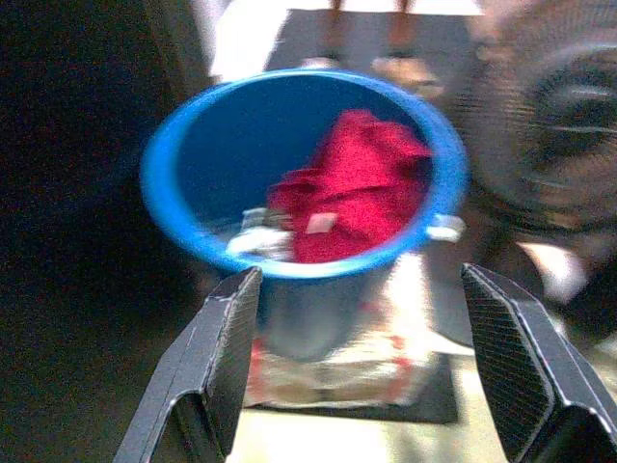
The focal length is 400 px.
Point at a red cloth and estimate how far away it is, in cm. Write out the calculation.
Pixel: (364, 178)
Edge pixels: (294, 255), (409, 131)
Size in the image = √((409 − 294)² + (255 − 131)²) = 169 px
Physical size ≈ 20.2 cm
Distance from the camera = focal length × physical size / size in the image = 400 × 20.2 / 169 = 47.8 cm
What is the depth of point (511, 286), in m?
0.089
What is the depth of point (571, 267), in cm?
95.5
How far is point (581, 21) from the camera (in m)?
0.454
